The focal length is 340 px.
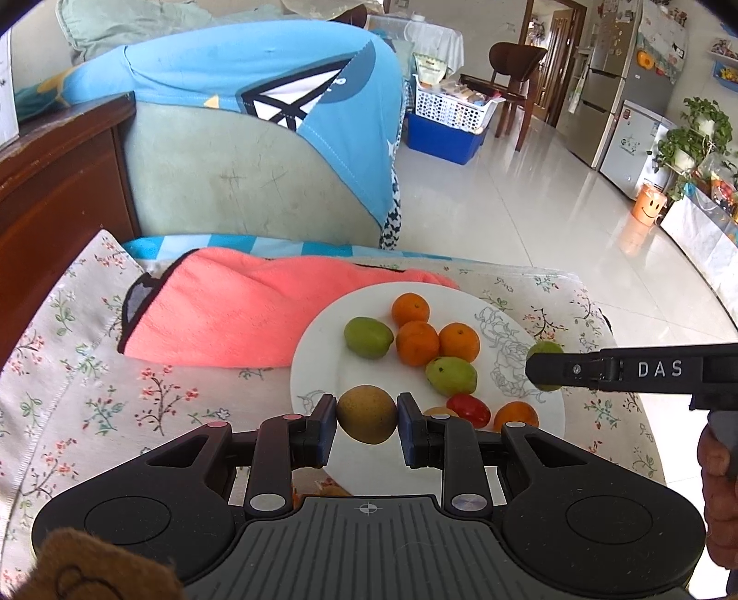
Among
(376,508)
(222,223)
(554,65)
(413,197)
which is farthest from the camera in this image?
(554,65)

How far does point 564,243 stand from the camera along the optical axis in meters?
1.182

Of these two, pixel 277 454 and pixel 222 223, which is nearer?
pixel 277 454

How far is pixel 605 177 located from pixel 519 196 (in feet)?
5.480

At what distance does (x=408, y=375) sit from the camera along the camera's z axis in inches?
9.80

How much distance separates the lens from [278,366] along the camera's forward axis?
0.246 m

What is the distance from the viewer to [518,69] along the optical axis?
174.2cm

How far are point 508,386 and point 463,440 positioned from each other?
185mm

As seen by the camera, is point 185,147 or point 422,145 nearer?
point 185,147

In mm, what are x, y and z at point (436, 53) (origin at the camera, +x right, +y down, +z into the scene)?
(436, -1734, 1726)

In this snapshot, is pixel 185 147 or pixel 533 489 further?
pixel 185 147

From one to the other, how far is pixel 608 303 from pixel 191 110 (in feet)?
3.937

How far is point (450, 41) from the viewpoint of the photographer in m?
1.675

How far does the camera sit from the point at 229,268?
0.272 metres

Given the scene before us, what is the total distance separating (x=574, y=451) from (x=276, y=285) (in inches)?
9.78

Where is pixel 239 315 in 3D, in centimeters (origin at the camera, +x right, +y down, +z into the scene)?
(-9.8, -0.3, 24.6)

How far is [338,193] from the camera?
1.126ft

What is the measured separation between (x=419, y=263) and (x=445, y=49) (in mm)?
2226

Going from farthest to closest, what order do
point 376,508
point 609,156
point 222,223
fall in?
1. point 609,156
2. point 222,223
3. point 376,508

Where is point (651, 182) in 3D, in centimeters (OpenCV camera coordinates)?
(203.5, -98.5, 171.0)

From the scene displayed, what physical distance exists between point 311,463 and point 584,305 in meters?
0.374

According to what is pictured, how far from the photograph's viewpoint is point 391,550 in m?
0.047

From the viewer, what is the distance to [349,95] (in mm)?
270
